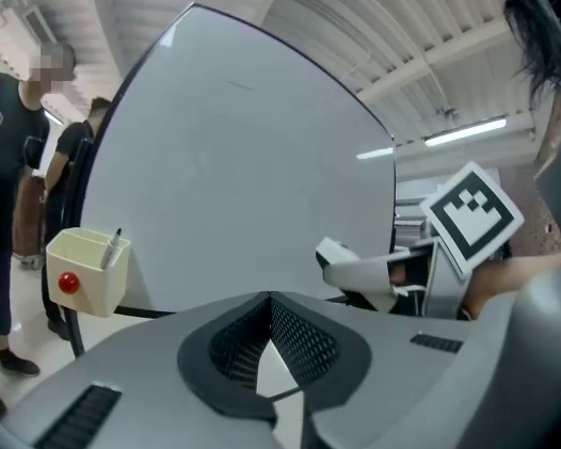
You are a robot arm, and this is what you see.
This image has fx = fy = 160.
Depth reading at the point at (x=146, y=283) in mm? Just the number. 260
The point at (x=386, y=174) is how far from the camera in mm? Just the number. 718
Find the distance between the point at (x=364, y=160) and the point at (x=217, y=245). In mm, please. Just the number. 639
